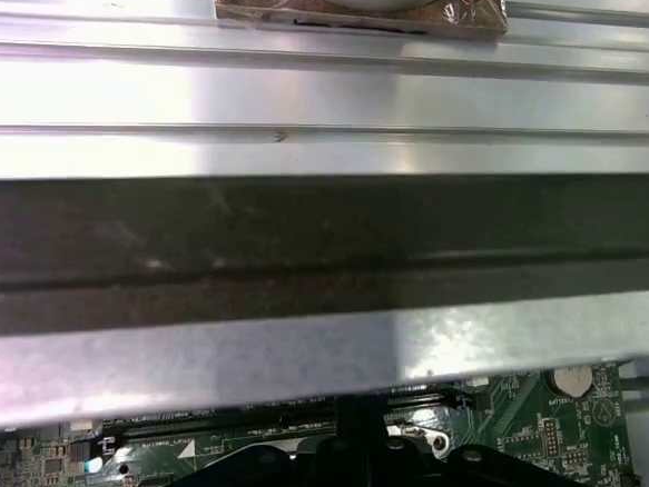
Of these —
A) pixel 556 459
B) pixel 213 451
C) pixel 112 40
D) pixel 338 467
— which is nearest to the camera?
pixel 338 467

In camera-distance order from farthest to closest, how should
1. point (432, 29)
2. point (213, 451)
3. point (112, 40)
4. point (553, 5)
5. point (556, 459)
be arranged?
point (553, 5) > point (432, 29) > point (112, 40) > point (556, 459) > point (213, 451)

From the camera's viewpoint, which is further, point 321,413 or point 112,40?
point 112,40

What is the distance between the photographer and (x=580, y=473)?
197mm

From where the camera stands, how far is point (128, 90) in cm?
21.4

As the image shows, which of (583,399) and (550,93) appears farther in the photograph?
(550,93)

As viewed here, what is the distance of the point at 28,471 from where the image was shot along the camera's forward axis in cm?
16.0

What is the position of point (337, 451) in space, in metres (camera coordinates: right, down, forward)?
(0.003, 0.051, 0.107)

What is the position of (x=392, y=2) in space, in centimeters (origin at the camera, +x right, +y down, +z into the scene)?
(3.5, -12.4, 22.6)

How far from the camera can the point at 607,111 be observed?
0.25 metres

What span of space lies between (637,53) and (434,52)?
132mm

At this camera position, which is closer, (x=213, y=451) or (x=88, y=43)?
(x=213, y=451)

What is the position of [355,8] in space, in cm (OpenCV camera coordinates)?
(1.6, -12.2, 22.8)

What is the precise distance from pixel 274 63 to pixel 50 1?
0.362ft

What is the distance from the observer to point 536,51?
252 millimetres

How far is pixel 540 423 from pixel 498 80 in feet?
0.59

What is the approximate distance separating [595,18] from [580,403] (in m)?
0.22

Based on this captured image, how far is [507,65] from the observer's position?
248 millimetres

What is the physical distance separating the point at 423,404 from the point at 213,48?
0.644 ft

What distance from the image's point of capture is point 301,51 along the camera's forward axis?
0.754 ft

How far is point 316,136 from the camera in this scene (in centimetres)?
22.5

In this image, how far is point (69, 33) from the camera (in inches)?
8.39

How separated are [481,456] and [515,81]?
213 millimetres
